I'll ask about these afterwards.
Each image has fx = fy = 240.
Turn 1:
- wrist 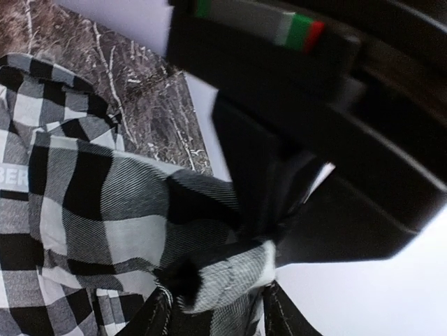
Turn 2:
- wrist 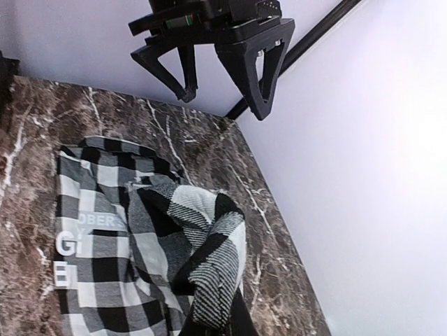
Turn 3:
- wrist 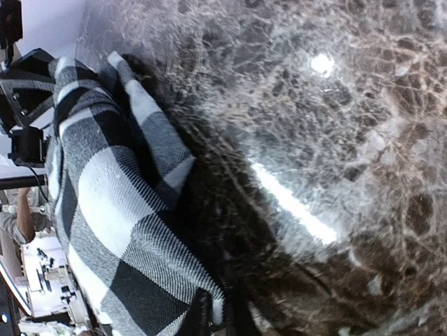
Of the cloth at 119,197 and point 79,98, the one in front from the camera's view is the cloth at 119,197.
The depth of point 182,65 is twelve centimetres.
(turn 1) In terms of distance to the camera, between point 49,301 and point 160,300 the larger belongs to point 49,301.
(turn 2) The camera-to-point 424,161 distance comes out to forty-four centimetres.
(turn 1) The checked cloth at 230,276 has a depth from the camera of six centimetres.
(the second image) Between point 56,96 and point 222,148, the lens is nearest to point 56,96.
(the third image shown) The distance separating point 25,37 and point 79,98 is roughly fifty-eight centimetres.
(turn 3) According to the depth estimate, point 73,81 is fourteen centimetres from the camera.
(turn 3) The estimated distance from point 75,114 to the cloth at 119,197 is seven centimetres.
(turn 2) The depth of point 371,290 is fifty centimetres.
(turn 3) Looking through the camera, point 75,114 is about twelve centimetres away.
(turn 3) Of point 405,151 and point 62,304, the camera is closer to point 405,151.
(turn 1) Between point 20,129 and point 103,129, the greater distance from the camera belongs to point 103,129.
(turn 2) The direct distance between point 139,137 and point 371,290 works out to seventy-two centimetres.
